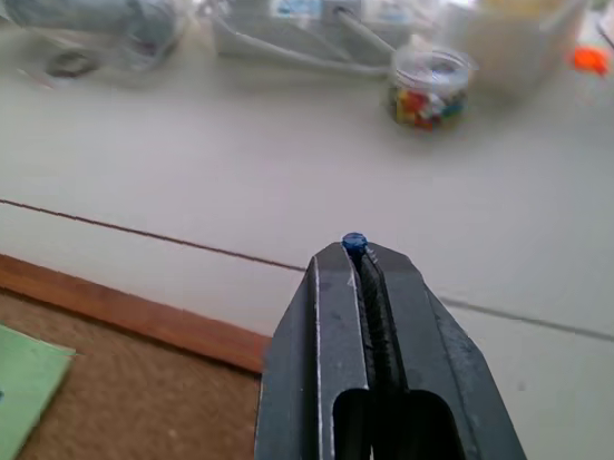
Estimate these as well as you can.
Seen from the camera, the blue pushpin at (x=354, y=242) lies at a depth of 9.4 cm.
From the lens, point (x=138, y=351) is about 19.8 cm away.
From the look of it, point (x=368, y=270) is 8.3 cm from the camera.
Relative to the camera, point (x=466, y=103) sits at a depth of 36.1 cm.
When point (x=428, y=333) and point (x=52, y=66) are compared by distance to the camera, the closer is point (x=428, y=333).
Measured from the camera, point (x=226, y=363) is 19.5 cm away.
The distance from the camera to point (x=187, y=47) is 42.0 cm.
A string stretched from the blue pushpin at (x=354, y=242) to point (x=226, y=363) would measure 12.5 cm.
